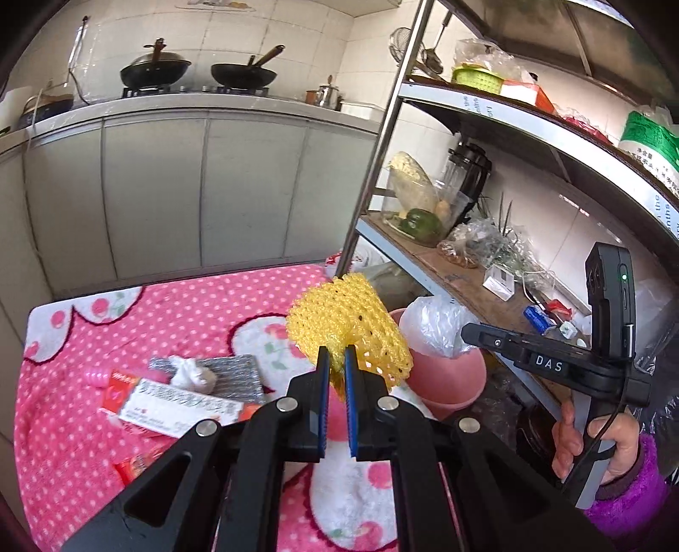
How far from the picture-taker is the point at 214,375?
24.0 cm

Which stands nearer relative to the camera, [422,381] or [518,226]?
[422,381]

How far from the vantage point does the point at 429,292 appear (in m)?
0.56

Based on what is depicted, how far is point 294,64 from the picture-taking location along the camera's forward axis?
1064 mm

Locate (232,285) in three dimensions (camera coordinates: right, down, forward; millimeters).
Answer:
(-155, -5, 369)

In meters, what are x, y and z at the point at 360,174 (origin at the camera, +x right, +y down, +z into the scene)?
(0.113, -0.545, 1.169)

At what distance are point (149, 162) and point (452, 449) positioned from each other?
1.01m

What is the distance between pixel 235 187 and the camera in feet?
2.95

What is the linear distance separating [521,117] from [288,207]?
962 millimetres

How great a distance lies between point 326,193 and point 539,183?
2.899 feet

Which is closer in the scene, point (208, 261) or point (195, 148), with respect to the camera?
point (195, 148)

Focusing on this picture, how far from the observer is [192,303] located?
323 millimetres

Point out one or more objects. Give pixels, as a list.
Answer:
- yellow foam net sleeve (348, 323)

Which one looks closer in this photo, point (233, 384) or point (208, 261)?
point (233, 384)

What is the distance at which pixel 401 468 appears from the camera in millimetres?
50

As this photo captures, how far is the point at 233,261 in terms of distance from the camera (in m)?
1.11

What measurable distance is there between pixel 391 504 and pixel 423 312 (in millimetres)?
191

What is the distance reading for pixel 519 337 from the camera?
156 millimetres
